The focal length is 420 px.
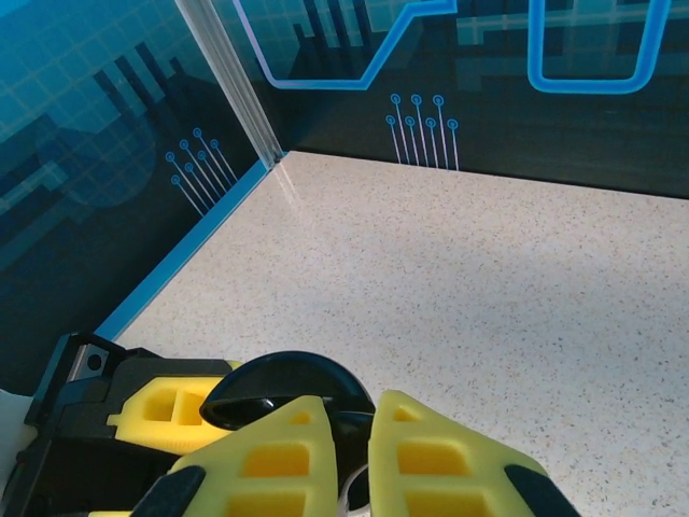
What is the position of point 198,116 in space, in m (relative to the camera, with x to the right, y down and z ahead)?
(-0.278, -0.276, 0.792)

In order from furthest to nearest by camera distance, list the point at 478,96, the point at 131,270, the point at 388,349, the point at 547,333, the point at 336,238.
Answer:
the point at 131,270 > the point at 336,238 > the point at 478,96 > the point at 388,349 > the point at 547,333

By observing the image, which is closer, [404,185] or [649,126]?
[649,126]

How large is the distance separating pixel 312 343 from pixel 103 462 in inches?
16.84

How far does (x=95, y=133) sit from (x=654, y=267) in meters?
0.801

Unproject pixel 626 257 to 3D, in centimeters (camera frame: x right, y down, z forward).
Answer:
(34.1, -0.6, 50.8)

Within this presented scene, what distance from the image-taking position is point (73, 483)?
131mm

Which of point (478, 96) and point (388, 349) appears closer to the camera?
point (388, 349)

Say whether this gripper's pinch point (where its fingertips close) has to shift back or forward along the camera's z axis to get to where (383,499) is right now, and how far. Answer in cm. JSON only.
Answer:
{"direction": "back", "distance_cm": 3.8}

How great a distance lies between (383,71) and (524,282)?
377mm

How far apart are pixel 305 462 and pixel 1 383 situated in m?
0.782

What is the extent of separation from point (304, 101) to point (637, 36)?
52.1cm

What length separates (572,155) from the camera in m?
0.580

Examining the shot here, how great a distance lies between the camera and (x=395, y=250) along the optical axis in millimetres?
628

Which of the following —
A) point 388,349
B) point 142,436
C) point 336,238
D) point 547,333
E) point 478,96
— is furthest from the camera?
point 336,238

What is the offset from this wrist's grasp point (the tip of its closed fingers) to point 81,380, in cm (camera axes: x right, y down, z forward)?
(-9.0, 0.5, 4.7)

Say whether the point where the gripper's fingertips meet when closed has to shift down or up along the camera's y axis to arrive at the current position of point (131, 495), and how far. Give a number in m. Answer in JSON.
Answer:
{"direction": "down", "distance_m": 0.044}

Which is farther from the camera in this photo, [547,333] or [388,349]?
[388,349]

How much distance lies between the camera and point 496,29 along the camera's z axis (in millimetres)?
512

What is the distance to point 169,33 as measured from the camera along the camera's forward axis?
70.9 centimetres

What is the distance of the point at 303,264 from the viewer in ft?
2.187

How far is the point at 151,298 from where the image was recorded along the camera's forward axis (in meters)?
0.726

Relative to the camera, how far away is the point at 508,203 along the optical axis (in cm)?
62.4

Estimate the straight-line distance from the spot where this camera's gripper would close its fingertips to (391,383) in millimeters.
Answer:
417

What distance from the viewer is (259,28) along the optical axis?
2.324ft

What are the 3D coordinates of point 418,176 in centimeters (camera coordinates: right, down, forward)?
(12.4, -14.9, 72.6)

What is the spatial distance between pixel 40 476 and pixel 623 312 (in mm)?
527
